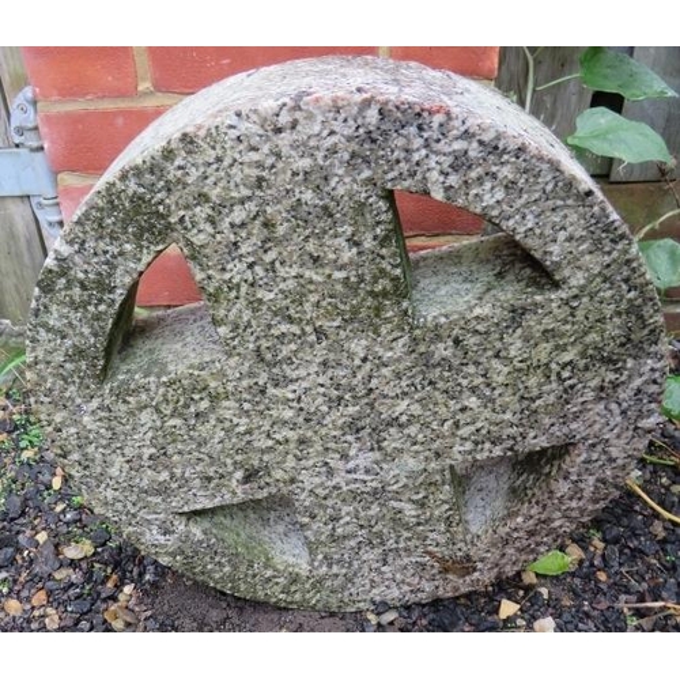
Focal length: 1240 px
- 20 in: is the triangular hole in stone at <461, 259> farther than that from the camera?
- Yep.
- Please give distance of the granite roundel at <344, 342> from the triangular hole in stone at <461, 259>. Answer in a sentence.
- That's roughly 4.9 in.
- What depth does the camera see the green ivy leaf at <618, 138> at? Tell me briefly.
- Approximately 43.7 in.
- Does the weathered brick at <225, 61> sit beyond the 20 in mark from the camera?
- Yep.
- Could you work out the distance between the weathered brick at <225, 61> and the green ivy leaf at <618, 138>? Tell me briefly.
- About 14.3 in.
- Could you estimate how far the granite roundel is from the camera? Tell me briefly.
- Maybe 38.2 in.
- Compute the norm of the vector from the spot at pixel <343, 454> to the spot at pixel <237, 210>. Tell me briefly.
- Estimated: 9.3 in.
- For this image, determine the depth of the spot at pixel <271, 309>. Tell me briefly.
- Estimated at 37.5 in.
